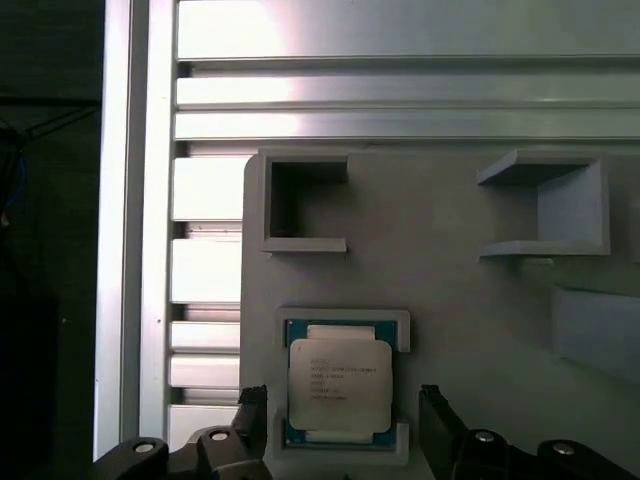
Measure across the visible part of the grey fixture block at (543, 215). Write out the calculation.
True span ≈ 3.8 cm
Opposite edges: (542, 151), (544, 255)
Span in the image = sqrt((544 - 542)^2 + (255 - 151)^2) = 104 px
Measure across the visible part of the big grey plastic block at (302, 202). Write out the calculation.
True span ≈ 3.8 cm
Opposite edges: (302, 152), (302, 253)
Span in the image = 253 - 152 = 101 px
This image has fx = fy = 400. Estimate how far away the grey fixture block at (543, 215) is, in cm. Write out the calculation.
Depth = focal length * true span / span in the image = 400 * 3.8 / 104 = 14.6 cm
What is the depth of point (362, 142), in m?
0.19
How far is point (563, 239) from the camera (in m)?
0.16
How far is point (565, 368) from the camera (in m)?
0.18
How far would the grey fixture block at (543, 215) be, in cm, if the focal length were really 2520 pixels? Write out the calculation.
Depth = focal length * true span / span in the image = 2520 * 3.8 / 104 = 92.1 cm
